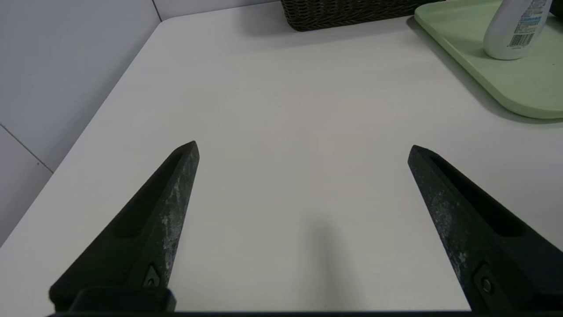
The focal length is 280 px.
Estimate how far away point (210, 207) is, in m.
0.221
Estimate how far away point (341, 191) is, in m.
0.215
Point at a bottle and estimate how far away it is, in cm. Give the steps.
Location: (514, 28)
Edges: (494, 15), (538, 37)
Span in the image = √((538 − 494)² + (37 − 15)²) = 49 px
True span ≈ 4.7 cm
Distance = focal length × true span / span in the image = 280 × 4.7 / 49 = 26.9 cm
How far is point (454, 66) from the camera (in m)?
0.312
